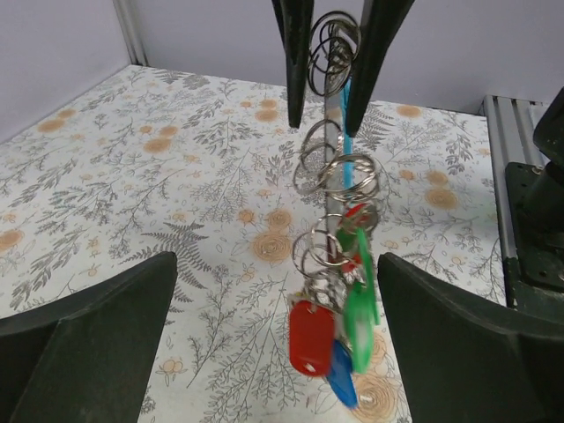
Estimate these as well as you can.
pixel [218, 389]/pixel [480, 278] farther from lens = Pixel [480, 278]
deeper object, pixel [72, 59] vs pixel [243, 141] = Pixel [72, 59]
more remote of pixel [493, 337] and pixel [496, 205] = Pixel [496, 205]
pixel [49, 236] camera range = 38.8 cm
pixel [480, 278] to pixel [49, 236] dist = 47.0 cm
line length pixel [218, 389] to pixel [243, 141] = 35.5 cm
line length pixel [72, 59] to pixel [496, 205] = 75.5 cm
